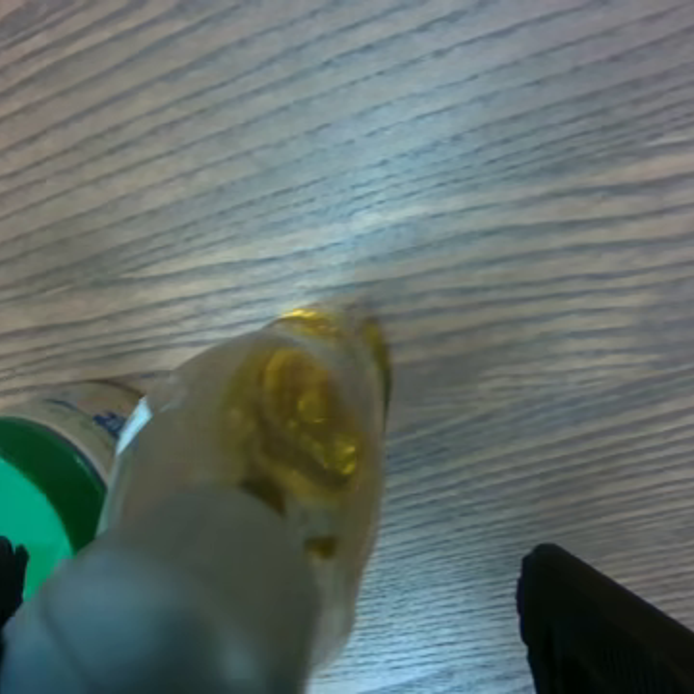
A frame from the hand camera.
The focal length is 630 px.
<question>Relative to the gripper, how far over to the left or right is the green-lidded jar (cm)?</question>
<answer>6.8 cm left.</answer>
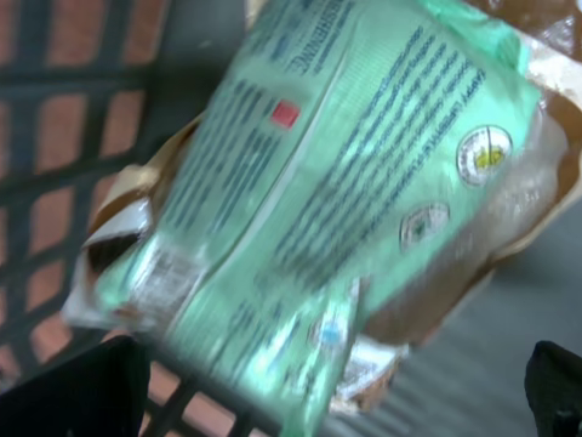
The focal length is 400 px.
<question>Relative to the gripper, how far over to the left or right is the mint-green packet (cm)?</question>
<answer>0.8 cm right.</answer>
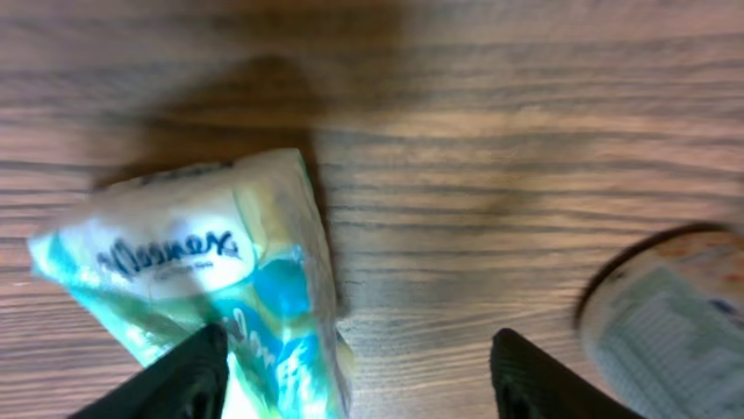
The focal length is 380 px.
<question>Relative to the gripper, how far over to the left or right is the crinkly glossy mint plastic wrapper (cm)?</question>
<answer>3.7 cm left.</answer>
